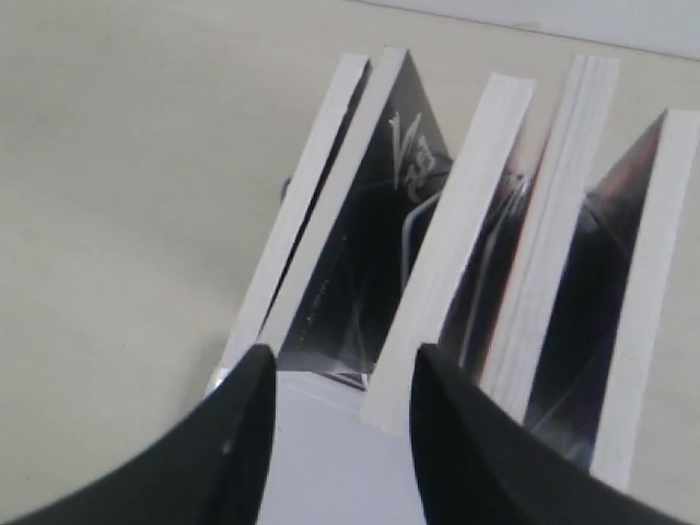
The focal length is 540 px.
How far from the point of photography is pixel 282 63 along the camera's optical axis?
0.49 metres

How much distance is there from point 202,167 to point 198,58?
110 millimetres

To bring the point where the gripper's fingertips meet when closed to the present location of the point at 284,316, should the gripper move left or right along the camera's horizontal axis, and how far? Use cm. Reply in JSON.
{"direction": "left", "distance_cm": 2.5}

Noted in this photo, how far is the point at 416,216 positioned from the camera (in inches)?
9.39

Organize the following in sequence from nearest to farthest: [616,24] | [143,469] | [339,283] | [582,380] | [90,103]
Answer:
[143,469] < [582,380] < [339,283] < [616,24] < [90,103]

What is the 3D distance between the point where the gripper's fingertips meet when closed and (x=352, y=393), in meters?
0.29

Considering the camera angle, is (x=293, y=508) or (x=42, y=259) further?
(x=42, y=259)

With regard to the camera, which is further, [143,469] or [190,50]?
[190,50]

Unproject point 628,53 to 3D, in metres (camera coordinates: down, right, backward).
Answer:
(-0.141, 0.211, -0.410)

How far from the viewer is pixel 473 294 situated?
235 millimetres

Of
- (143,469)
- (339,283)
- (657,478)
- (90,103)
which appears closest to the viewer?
(143,469)

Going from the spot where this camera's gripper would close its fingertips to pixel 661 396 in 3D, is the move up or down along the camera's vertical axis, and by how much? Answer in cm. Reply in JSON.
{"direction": "down", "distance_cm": 7.0}

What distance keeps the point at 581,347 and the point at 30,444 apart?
466 mm

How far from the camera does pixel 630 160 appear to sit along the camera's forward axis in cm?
23.2

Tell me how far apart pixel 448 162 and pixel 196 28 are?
0.32m

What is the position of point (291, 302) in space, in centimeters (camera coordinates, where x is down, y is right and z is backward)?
(2.5, -2.3, -21.6)

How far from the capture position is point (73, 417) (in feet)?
1.53

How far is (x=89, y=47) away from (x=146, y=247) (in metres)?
0.23

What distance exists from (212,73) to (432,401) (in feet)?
1.53

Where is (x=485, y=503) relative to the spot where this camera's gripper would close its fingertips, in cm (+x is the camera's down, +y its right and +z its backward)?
(0.1, 1.8, 5.2)

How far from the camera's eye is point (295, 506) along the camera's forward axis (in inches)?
15.68

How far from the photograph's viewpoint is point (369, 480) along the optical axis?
388 millimetres

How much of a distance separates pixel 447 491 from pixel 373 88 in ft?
0.57

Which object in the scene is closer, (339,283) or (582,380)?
(582,380)

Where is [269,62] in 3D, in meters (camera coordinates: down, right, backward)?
(-0.161, -0.071, -0.490)

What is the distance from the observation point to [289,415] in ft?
1.36

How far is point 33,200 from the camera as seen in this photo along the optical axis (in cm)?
52.9
